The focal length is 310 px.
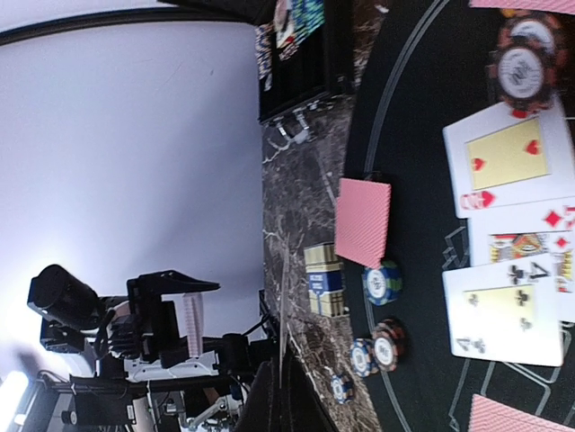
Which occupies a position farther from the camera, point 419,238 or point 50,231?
point 50,231

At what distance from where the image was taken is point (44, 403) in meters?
0.643

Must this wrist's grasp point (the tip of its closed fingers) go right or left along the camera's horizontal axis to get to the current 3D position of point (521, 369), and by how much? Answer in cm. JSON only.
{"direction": "right", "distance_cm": 14.3}

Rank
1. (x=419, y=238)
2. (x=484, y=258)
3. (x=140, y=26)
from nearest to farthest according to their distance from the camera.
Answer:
1. (x=484, y=258)
2. (x=419, y=238)
3. (x=140, y=26)

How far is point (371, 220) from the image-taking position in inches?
10.53

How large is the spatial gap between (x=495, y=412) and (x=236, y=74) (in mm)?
765

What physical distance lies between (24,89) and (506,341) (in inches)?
37.45

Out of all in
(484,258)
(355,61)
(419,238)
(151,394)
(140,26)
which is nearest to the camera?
(484,258)

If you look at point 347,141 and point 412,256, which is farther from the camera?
point 347,141

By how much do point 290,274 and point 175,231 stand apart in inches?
12.95

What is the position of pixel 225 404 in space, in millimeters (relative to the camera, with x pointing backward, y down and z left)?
(-1268, 895, 258)

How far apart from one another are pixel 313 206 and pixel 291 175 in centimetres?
9.8

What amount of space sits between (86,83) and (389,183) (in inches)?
27.93

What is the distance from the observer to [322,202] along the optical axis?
1.328ft

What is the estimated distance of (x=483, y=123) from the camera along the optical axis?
0.153 meters

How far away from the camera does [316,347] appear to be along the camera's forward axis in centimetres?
45.0

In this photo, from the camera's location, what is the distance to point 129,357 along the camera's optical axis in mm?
235

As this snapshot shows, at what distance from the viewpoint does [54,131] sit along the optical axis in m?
0.587

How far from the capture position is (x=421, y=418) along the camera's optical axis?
0.210 m

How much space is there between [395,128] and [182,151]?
563mm

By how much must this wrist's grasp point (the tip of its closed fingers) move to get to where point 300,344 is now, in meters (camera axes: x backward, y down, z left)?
(-0.428, 0.177, -0.038)

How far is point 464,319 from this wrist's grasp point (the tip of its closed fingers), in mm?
152

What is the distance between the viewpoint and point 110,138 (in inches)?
25.00

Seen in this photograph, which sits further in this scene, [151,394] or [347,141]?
[151,394]

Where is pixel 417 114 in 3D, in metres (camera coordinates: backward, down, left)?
(-0.212, -0.078, -0.106)

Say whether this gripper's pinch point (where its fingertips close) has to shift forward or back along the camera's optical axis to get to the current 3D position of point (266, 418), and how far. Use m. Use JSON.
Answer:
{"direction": "back", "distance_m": 0.032}

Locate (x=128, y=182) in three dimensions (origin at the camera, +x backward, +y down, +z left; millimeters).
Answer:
(-668, -81, 358)
